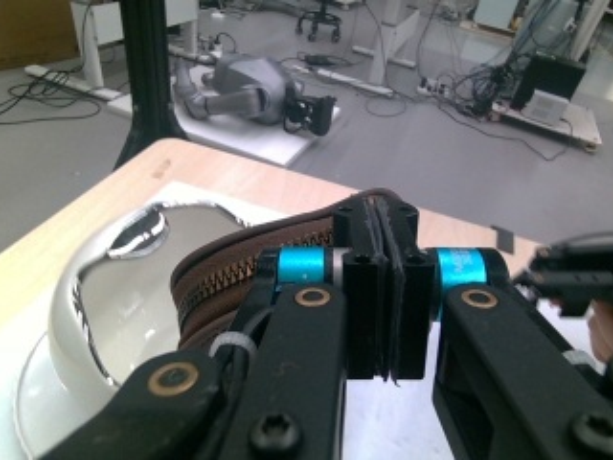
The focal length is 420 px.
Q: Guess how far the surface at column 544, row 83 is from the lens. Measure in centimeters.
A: ~236.4 cm
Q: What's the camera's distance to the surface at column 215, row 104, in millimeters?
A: ~1788 mm
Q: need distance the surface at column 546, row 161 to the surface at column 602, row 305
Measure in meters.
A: ~2.266 m
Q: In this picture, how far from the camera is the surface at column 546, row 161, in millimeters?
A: ~2174 mm
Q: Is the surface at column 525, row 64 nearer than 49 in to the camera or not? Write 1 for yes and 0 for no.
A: 0
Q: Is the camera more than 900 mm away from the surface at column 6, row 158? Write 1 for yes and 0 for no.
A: 1
